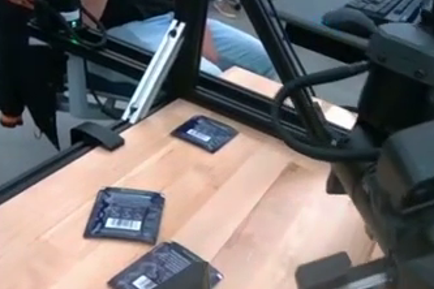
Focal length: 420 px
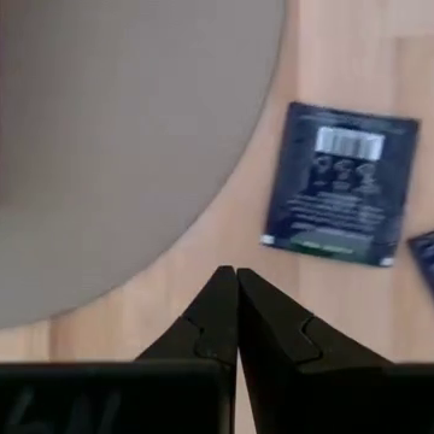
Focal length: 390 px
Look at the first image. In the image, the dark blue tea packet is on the left.
